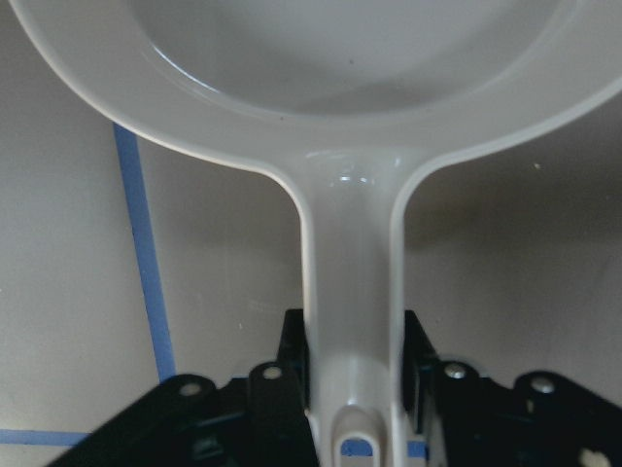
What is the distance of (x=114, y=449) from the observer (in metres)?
0.085

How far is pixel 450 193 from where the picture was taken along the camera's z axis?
0.638ft

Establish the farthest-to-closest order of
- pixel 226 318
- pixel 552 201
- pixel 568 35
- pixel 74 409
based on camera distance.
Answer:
1. pixel 74 409
2. pixel 226 318
3. pixel 552 201
4. pixel 568 35

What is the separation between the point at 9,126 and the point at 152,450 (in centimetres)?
17.6

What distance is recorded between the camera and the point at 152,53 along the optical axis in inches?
7.12

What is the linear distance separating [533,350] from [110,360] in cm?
20.7

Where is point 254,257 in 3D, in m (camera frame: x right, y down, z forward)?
(-0.030, 0.012, 0.209)

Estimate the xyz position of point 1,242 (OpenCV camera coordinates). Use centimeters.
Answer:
(-15.1, 0.5, 21.5)

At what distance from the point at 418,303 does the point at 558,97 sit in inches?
4.13

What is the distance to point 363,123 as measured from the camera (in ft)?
0.605

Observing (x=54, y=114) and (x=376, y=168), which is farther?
(x=54, y=114)

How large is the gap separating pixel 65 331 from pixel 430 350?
187mm

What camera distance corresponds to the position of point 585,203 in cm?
19.2

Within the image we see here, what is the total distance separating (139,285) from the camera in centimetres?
21.7

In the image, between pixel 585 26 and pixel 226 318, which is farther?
pixel 226 318

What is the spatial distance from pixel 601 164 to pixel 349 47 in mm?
114

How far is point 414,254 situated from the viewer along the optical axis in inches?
8.00

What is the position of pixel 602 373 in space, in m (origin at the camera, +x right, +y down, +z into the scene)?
(0.134, 0.067, 0.214)

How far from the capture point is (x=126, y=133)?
19.7 cm

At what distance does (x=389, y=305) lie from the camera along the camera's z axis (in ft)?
0.474

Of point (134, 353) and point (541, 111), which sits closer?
point (541, 111)

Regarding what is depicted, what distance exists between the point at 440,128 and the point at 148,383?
0.187 m

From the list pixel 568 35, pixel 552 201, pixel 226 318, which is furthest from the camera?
pixel 226 318
